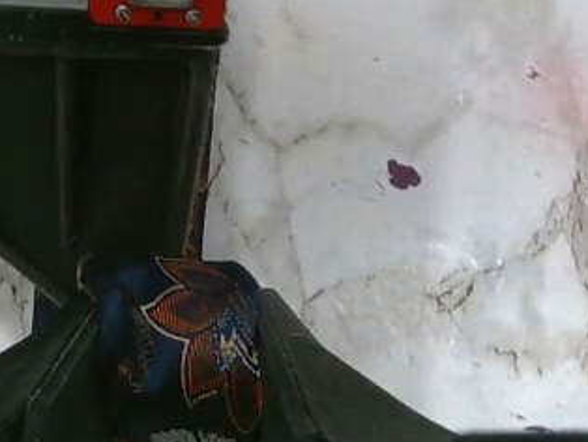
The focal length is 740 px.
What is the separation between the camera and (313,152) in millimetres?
198

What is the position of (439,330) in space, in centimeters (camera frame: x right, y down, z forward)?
(3.6, 2.8, 19.1)

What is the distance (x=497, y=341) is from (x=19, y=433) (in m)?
0.135

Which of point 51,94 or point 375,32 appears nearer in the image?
point 51,94

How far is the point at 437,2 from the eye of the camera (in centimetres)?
21.5

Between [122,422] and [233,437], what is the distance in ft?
0.064

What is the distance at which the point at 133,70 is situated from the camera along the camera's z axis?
0.409 feet

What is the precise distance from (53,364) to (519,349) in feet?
0.422

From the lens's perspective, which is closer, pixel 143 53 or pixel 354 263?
pixel 143 53

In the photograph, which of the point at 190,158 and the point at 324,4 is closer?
the point at 190,158

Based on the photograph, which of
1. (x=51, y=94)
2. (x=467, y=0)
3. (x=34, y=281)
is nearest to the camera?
(x=51, y=94)

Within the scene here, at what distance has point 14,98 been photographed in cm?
12.3

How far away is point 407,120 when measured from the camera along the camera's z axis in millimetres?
204

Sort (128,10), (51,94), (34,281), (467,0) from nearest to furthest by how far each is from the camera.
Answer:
(128,10) < (51,94) < (34,281) < (467,0)

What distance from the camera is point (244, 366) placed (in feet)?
0.430

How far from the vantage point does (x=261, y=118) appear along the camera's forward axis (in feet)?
0.649

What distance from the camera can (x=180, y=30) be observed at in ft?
0.349

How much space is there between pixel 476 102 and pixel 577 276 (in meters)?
0.053

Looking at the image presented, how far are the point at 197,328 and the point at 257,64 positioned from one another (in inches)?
3.74

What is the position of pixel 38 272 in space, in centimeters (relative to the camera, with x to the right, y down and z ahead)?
(-5.2, 1.1, 14.5)

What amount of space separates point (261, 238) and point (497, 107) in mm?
76

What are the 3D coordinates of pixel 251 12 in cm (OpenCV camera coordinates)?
(-1.2, -5.9, 20.5)

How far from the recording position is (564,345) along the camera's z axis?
0.639 feet
